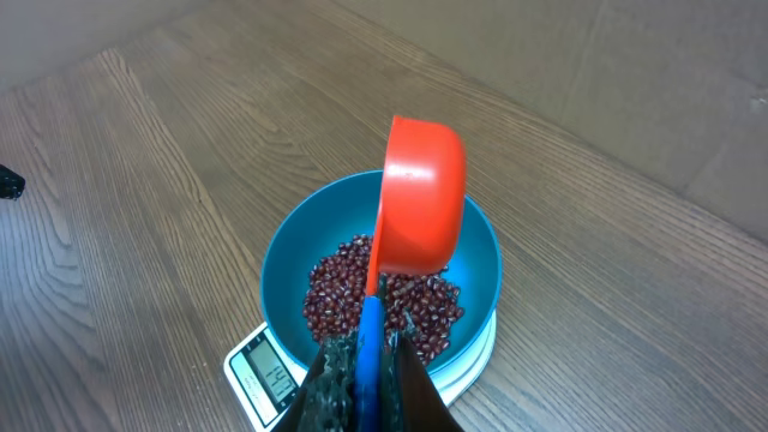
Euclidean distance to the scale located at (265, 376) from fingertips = 27 centimetres
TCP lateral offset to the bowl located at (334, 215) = Left 4 centimetres
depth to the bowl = 33 centimetres
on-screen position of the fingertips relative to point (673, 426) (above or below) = Above
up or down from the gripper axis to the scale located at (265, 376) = Down
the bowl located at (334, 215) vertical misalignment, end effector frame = Down 7 centimetres
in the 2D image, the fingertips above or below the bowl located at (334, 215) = Below
